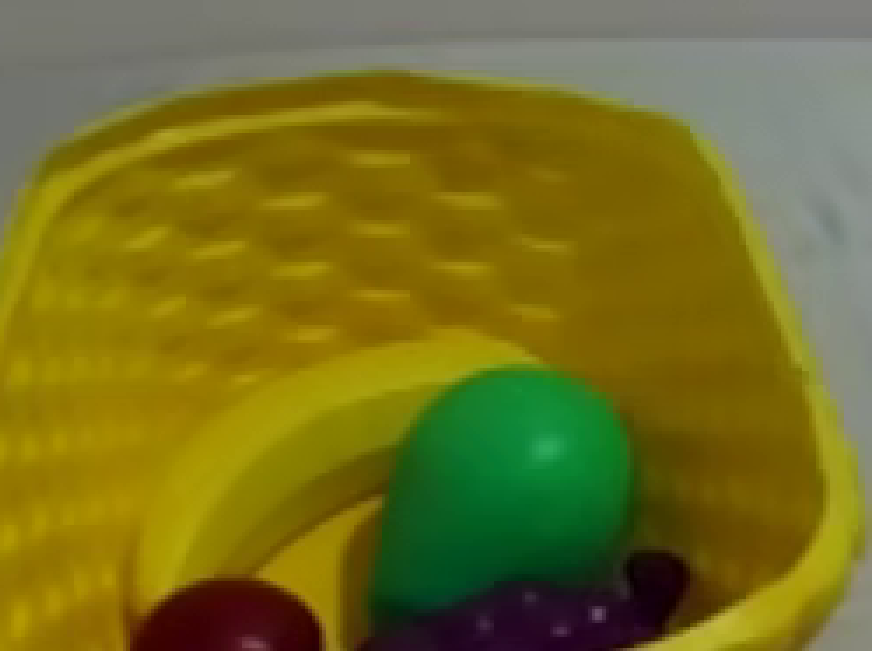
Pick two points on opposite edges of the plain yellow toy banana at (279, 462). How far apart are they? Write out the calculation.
Physical size ≈ 11.9 cm
Opposite edges: (135, 553), (479, 337)
Apparent size = √((479 − 135)² + (553 − 337)²) = 406 px
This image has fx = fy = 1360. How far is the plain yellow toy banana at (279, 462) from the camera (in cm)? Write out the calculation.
Distance = focal length × physical size ÷ apparent size = 1360 × 11.9 ÷ 406 = 39.9 cm
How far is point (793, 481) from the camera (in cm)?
27.7
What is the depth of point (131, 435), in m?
0.376
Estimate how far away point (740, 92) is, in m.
0.589
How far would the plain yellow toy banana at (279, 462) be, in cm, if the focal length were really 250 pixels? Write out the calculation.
Distance = focal length × physical size ÷ apparent size = 250 × 11.9 ÷ 406 = 7.3 cm
